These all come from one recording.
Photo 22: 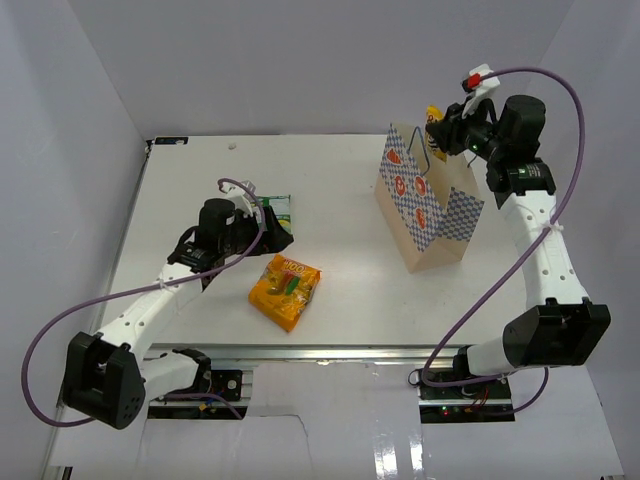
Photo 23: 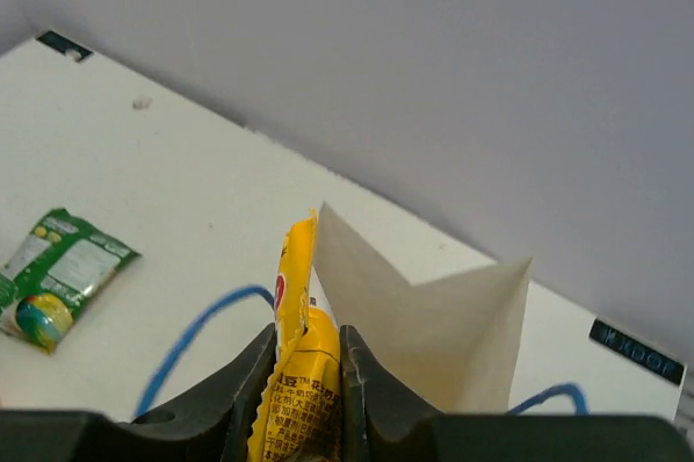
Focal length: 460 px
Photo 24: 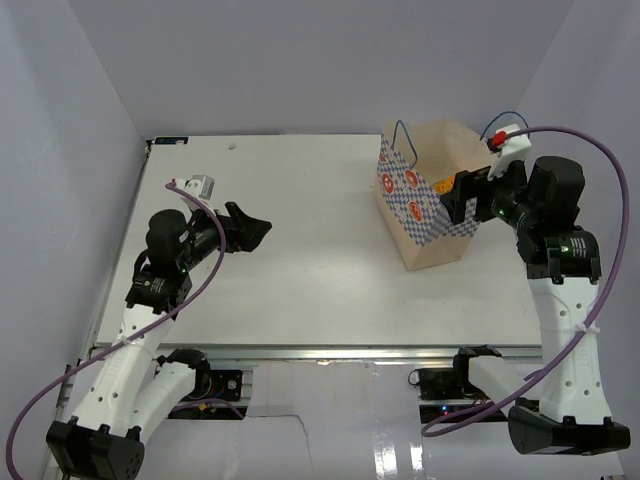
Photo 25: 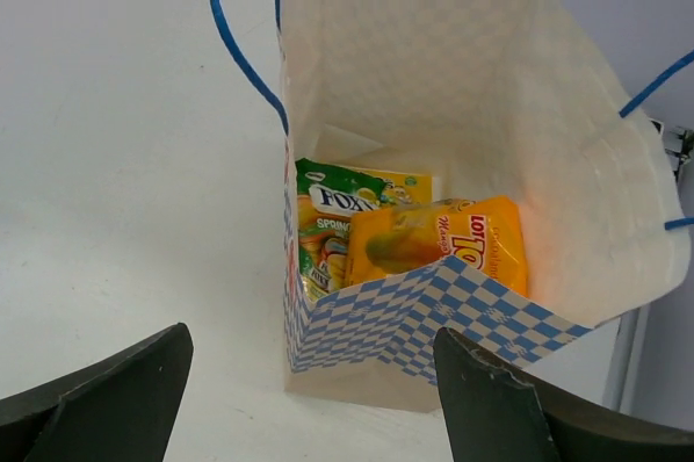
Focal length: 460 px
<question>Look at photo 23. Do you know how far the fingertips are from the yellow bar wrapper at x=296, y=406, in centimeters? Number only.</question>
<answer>4.9</answer>
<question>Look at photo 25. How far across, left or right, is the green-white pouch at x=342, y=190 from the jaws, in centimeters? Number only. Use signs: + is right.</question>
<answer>+1.6</answer>
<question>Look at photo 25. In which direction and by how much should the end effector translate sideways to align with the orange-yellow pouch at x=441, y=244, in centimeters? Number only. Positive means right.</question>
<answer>+9.8</answer>
